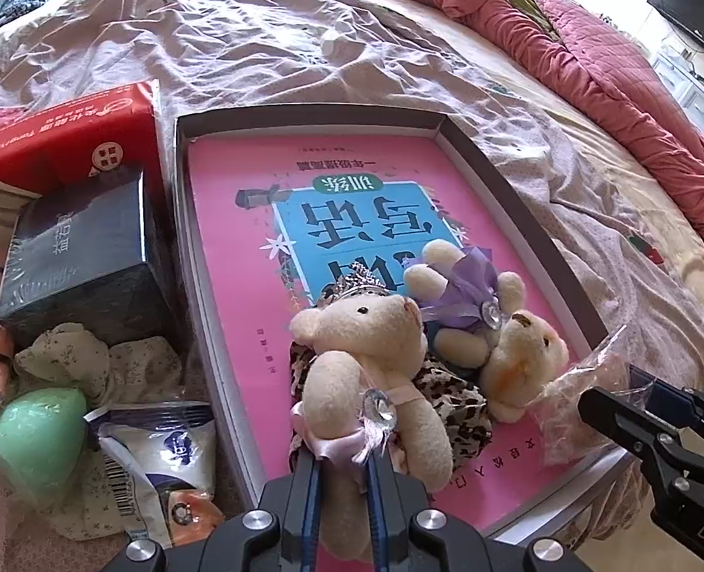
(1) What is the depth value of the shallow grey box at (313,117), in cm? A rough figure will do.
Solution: approx. 28 centimeters
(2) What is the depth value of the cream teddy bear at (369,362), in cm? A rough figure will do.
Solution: approx. 13 centimeters
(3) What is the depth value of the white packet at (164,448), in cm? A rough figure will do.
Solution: approx. 13 centimeters
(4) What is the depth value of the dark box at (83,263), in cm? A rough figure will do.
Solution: approx. 12 centimeters
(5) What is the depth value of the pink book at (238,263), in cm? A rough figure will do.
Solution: approx. 20 centimeters
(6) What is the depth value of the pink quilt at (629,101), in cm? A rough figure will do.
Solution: approx. 55 centimeters
